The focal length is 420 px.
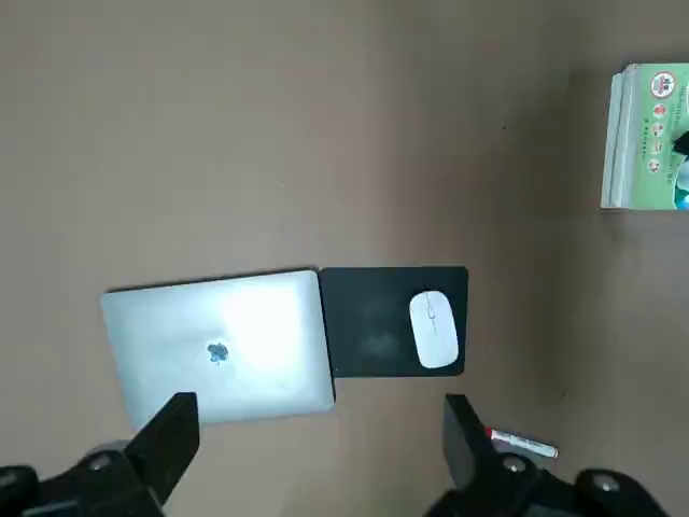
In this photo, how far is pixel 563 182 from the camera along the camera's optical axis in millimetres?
564

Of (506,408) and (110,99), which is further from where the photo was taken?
(506,408)

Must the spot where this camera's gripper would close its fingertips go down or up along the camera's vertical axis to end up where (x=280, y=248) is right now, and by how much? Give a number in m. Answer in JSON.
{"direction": "up", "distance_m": 0.073}

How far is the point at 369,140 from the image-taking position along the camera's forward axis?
552 millimetres

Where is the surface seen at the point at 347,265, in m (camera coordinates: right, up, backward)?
(0.001, -0.002, -0.582)

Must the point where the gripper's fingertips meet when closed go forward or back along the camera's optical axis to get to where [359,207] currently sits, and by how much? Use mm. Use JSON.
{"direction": "forward", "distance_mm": 412}

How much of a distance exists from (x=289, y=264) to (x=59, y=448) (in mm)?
456

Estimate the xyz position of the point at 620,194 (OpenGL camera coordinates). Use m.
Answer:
(0.347, 0.088, -0.523)

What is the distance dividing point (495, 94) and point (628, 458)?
23.00 inches

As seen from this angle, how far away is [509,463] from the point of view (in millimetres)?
95

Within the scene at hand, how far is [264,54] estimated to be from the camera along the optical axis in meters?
0.531

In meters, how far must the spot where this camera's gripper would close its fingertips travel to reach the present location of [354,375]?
0.469

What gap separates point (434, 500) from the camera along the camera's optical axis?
65.2 cm

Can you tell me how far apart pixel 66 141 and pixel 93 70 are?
3.91 inches

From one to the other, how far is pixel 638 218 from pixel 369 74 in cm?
41.8

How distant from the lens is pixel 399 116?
0.547 meters

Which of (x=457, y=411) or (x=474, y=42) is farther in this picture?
(x=474, y=42)

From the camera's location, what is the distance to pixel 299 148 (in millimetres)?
553

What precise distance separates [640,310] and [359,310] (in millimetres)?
406

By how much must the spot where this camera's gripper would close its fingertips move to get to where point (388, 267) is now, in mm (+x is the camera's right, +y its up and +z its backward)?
(66, 46, -426)

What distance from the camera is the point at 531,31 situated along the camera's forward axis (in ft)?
1.735

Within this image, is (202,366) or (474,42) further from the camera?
(202,366)

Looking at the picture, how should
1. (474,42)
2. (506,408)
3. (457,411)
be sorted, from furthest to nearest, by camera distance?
(506,408) → (474,42) → (457,411)

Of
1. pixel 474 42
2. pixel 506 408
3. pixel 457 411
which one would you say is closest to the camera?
pixel 457 411

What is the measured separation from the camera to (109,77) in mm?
535

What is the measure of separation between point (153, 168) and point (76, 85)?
13.9 centimetres

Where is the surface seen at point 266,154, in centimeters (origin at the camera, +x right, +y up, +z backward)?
(-10.6, 14.6, -55.4)
